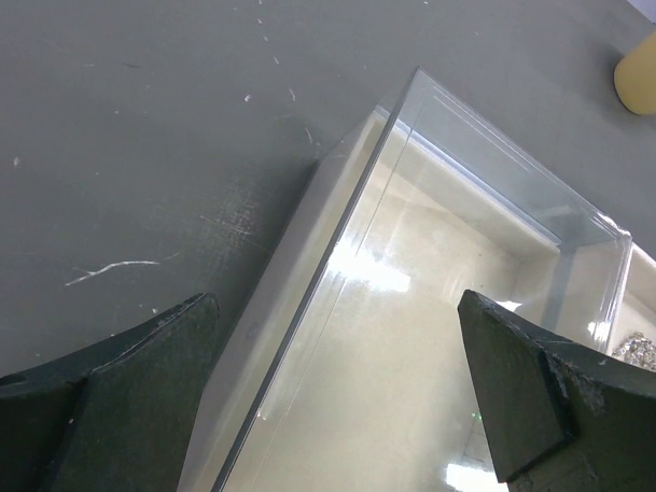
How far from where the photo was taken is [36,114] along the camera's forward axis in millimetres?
203

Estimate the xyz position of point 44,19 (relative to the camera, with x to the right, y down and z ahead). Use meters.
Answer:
(-0.142, -0.114, 0.212)

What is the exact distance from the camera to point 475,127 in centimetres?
17.4

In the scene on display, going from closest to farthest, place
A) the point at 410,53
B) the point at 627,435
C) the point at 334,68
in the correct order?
the point at 627,435 < the point at 334,68 < the point at 410,53

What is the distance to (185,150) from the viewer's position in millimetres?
229

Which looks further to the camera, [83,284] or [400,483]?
[400,483]

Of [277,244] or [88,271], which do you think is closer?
[88,271]

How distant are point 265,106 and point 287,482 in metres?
0.210

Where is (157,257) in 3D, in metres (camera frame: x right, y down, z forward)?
(-0.086, 0.006, 0.214)

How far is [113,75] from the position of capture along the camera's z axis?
0.221 metres

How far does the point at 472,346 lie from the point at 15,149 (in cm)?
21.8

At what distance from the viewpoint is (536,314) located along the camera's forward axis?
0.235 metres

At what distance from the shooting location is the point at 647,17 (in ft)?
1.470

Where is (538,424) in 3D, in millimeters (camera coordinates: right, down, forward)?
(46, 39, 91)

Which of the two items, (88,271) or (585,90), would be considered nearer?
(88,271)

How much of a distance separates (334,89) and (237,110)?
68 millimetres

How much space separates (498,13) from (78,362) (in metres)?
0.397

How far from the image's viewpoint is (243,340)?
0.674 feet

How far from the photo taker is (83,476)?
74 mm

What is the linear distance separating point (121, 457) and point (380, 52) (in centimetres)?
28.7

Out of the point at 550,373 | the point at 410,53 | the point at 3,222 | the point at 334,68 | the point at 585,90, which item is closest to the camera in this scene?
the point at 550,373

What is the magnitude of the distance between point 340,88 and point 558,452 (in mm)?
245

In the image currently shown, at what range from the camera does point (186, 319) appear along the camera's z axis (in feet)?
0.400
